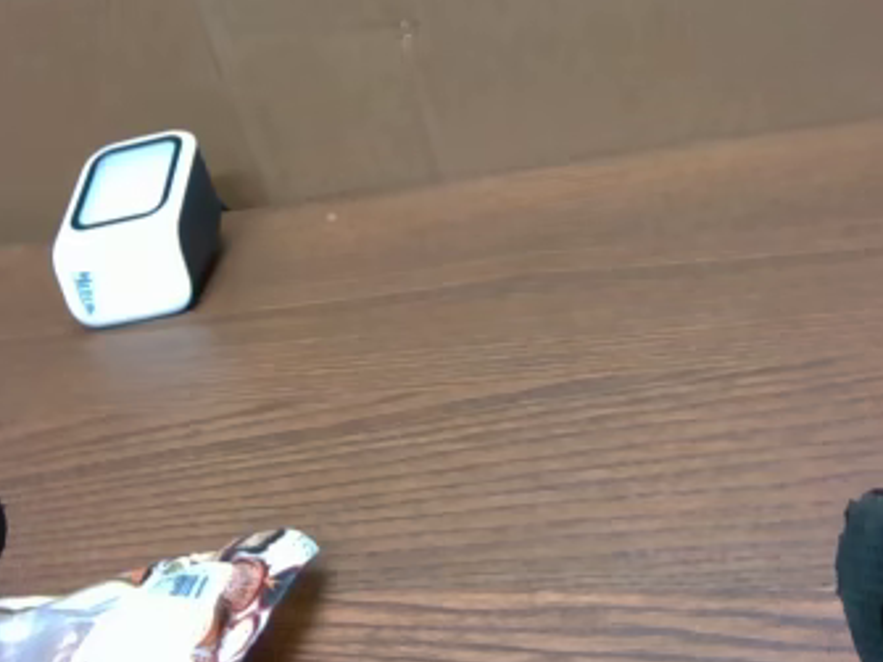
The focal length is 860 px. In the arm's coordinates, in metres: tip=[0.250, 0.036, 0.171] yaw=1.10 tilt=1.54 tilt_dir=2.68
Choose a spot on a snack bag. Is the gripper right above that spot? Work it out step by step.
Snack bag: pixel (154, 631)
Where the gripper would land: below the picture
Offset right in the picture ≈ -0.136 m
Offset up in the picture ≈ 0.124 m
Picture right, in the arm's axes = (cos(yaw), sin(yaw)) = (cos(1.10), sin(1.10)) = (0.454, 0.891)
Picture up, in the arm's axes = (-sin(yaw), cos(yaw)) = (-0.891, 0.454)
Move = offset right × picture right + offset up × picture up = -0.136 × (0.454, 0.891) + 0.124 × (-0.891, 0.454) = (-0.172, -0.065) m
Target = tip + move = (0.250, 0.036) + (-0.172, -0.065) = (0.078, -0.029) m
Distance to move = √((-0.172)² + (-0.065)²) = 0.184 m
Lined up (within 0.02 m)? 0.184 ≥ 0.02, so no
